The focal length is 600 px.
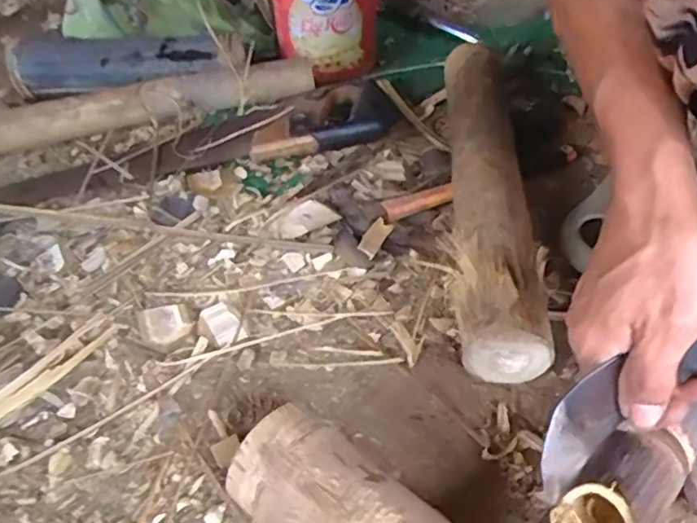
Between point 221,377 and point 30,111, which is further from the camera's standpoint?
point 30,111

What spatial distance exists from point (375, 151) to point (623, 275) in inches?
16.94

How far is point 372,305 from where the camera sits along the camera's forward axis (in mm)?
509

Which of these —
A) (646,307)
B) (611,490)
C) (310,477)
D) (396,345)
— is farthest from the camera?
(396,345)

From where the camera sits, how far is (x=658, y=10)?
214 millimetres

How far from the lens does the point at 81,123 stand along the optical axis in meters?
0.71

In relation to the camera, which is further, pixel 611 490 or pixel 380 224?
pixel 380 224

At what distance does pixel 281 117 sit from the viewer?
0.67 meters

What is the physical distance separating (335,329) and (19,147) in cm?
44.4

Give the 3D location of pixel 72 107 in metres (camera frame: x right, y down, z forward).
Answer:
(-0.302, -0.169, 0.691)

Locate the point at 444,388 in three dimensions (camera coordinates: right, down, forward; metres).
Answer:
(0.072, 0.095, 0.445)

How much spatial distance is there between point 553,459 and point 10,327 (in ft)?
1.43

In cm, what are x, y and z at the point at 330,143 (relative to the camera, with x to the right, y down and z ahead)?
(-1.7, -12.5, 65.0)

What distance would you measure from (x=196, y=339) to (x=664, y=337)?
350 millimetres

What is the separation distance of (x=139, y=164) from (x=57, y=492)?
35.0cm

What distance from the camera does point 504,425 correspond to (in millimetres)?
413

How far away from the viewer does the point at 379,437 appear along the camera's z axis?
1.375 feet

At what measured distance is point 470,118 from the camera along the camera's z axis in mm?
572

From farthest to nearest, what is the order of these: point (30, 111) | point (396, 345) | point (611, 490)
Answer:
1. point (30, 111)
2. point (396, 345)
3. point (611, 490)

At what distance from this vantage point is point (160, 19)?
854 mm

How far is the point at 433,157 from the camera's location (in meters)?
0.67

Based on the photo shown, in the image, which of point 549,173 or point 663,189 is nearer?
point 663,189

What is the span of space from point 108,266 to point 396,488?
1.104 ft
